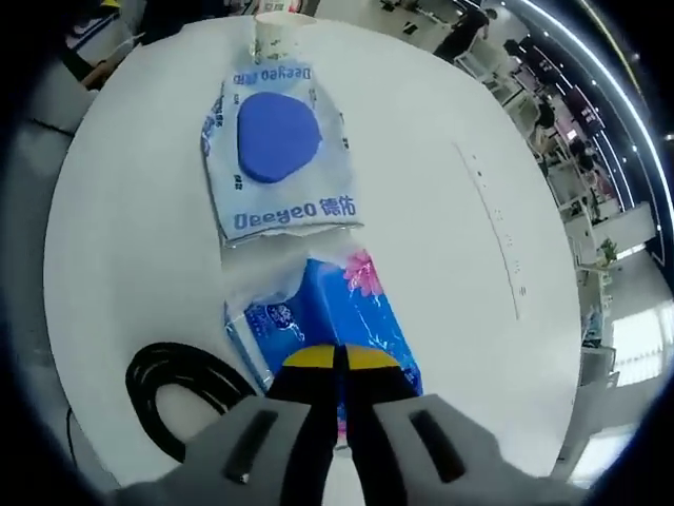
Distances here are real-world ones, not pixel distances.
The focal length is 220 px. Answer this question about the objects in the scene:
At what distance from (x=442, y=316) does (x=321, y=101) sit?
0.805 ft

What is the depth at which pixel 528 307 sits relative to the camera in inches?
9.89

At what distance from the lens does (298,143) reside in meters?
0.17

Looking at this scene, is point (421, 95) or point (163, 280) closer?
point (163, 280)

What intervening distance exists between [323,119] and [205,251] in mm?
157

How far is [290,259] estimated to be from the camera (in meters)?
0.16

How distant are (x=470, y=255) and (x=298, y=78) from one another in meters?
0.28

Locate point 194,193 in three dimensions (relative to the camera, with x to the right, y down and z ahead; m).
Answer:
(-0.115, -0.043, 0.143)

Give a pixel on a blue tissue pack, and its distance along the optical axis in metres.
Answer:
(316, 316), 0.119 metres

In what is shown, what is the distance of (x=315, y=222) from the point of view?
15.0 cm

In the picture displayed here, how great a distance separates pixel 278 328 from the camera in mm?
123

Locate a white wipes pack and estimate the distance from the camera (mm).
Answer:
(276, 158), 162 mm

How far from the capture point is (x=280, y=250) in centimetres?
15.6

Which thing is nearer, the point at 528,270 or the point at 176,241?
the point at 176,241

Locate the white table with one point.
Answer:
(126, 232)

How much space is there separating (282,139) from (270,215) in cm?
7.3

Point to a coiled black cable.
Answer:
[178, 395]

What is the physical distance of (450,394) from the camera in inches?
6.51

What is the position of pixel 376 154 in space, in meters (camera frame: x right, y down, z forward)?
(0.037, -0.098, 0.216)

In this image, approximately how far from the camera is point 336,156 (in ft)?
0.59

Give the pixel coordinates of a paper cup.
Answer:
(282, 26)

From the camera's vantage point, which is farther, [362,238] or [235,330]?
[362,238]
